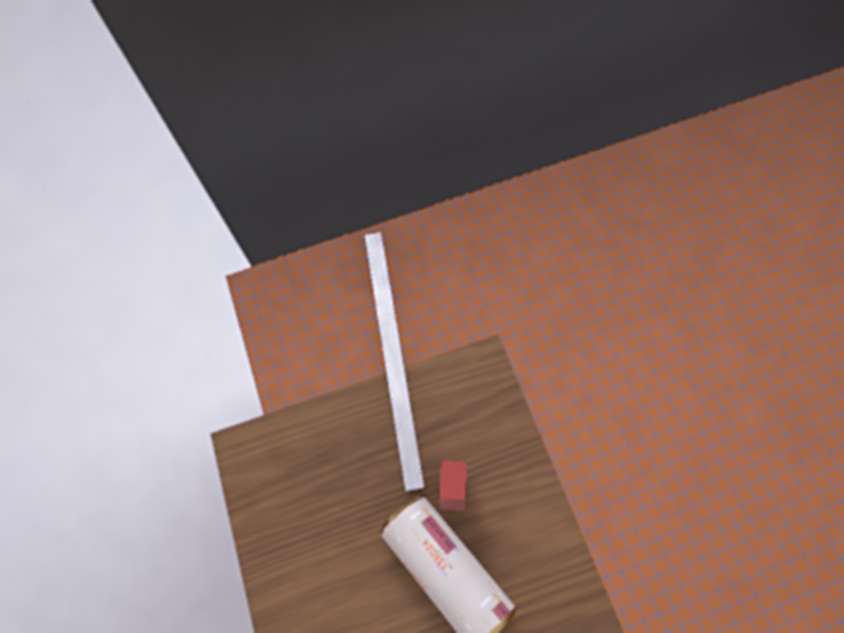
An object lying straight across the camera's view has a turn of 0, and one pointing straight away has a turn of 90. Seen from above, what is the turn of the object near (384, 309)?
80°.
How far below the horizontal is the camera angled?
67°.
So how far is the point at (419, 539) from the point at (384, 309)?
25 centimetres.
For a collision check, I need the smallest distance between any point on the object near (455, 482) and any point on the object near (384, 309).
2 centimetres.
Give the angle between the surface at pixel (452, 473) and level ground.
0°.
